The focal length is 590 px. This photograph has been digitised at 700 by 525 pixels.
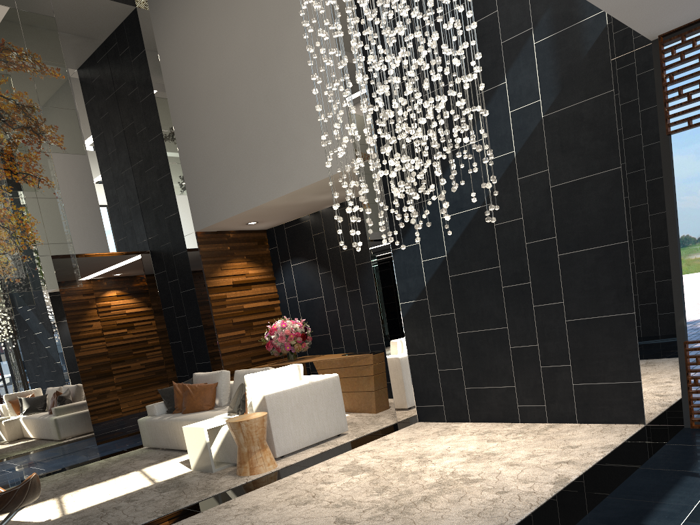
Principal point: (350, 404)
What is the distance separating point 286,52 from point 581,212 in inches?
154

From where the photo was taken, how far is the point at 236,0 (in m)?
6.86

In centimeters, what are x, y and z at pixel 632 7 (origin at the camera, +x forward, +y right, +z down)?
(354, 170, -238)

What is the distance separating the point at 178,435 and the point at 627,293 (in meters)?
4.99

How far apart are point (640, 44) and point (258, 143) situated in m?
4.38

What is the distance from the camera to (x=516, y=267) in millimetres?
5258

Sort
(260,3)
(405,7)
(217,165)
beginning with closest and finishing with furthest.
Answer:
(405,7), (260,3), (217,165)

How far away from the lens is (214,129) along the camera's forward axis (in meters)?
7.65

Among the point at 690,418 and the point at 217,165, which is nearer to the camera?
the point at 690,418

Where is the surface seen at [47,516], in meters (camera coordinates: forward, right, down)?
(5.17, -2.65, 0.98)

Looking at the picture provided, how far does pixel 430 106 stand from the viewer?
481 centimetres

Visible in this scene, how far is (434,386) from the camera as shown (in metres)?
6.18

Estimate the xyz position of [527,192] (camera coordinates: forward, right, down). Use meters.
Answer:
(5.04, 1.52, -1.81)

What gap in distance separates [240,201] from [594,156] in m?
4.55

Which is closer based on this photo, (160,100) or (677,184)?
(677,184)

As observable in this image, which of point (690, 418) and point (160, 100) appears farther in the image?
point (160, 100)

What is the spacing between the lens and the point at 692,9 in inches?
146

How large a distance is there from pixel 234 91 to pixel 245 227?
198cm

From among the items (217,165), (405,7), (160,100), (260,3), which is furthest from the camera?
(160,100)

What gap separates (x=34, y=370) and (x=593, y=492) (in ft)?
24.7

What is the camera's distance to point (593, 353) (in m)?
4.97

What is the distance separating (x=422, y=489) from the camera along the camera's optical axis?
4129 millimetres

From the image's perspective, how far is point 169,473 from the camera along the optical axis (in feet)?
19.8
